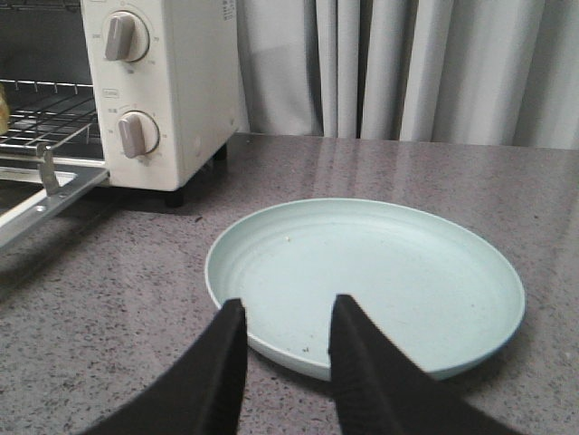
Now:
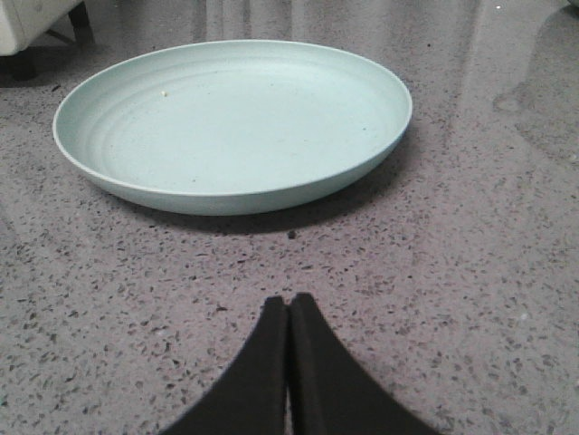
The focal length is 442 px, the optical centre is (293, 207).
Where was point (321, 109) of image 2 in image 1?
[429, 276]
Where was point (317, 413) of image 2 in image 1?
on the gripper
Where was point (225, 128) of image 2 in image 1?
[340, 283]
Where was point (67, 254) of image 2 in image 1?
hidden
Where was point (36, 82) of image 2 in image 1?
[183, 211]
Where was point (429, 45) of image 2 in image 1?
[536, 217]
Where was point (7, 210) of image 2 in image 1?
[156, 339]
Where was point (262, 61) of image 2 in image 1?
[375, 219]
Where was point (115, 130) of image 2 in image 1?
[246, 271]
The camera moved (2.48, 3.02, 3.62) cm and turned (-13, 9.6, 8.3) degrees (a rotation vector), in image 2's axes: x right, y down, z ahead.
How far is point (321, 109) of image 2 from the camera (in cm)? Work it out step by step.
Same point in image 1: (429, 276)
Lens distortion: small
Corrected for the turn = (429, 276) rotated by (13, -9.6, -8.3) degrees = (352, 160)
Parallax in y = 160 - 109 = 51 px
Pixels from centre = 160 - 207 = -47 px
Depth = (focal length * move down - pixels from centre * move ahead) / parallax = (442 * 3.02 - (-47) * 3.62) / 51 = (1334.84 - (-170.14)) / 51 = 1504.98 / 51 = 29.5 cm
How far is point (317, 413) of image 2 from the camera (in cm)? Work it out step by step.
Same point in image 1: it moves with the camera, so can't triangulate
Depth by eye ≈ 6.5 cm
